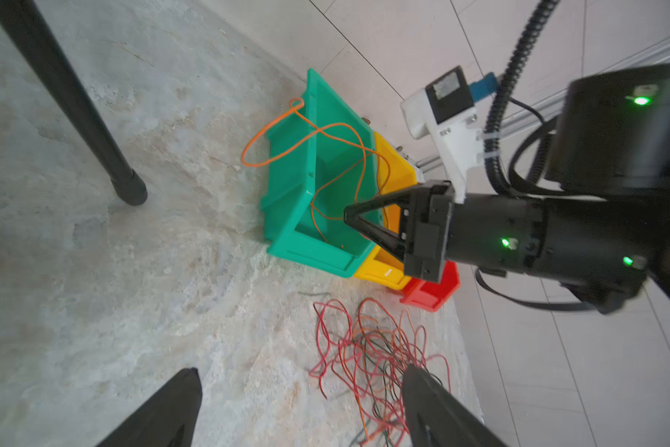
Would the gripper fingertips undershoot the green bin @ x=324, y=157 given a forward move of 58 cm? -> no
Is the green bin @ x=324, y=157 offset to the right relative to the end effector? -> yes
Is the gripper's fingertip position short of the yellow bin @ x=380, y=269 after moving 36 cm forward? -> no
